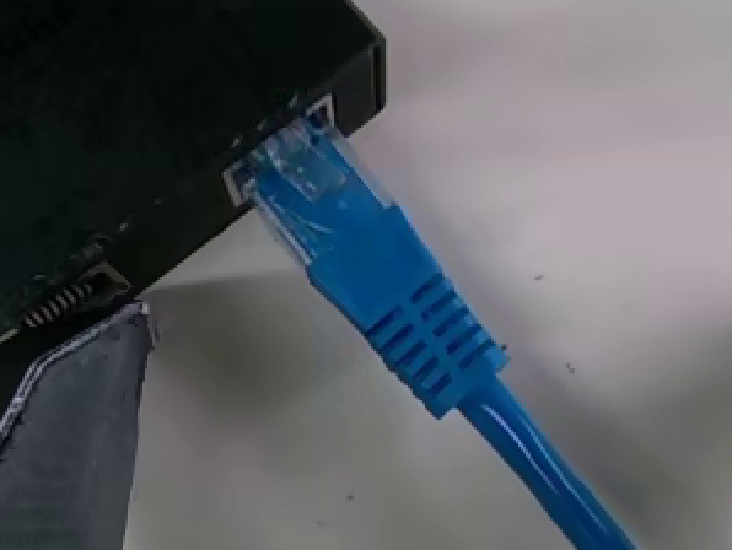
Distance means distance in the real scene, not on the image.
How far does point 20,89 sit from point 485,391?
5.4cm

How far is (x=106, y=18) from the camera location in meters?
0.097

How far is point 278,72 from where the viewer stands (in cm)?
9.5

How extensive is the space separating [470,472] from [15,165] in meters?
0.055

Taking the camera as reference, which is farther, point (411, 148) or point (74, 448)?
point (411, 148)

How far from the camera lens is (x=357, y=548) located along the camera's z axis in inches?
3.98

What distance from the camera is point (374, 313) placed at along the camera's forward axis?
3.77 inches

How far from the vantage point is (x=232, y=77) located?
9.5 cm

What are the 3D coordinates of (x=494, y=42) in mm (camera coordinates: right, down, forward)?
(15, -28, 116)

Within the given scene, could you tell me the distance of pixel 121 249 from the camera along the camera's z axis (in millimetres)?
93

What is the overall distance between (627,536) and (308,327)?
4.1 cm

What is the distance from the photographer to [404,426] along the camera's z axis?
0.104 m

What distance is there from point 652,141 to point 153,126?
0.057 m

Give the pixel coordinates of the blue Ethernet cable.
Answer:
(436, 369)

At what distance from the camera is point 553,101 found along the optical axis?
11.4 centimetres

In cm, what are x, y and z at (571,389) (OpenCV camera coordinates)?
(2.2, 1.2, 10.5)

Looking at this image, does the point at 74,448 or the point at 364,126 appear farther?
the point at 364,126
